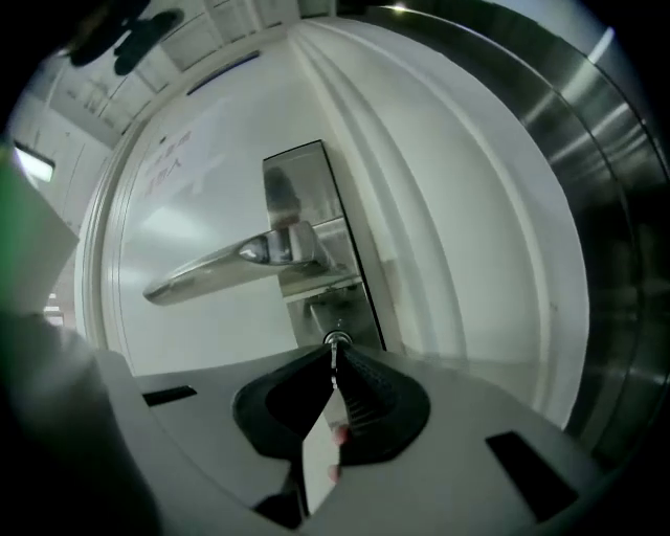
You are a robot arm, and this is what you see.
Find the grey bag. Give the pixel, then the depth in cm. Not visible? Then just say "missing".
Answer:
missing
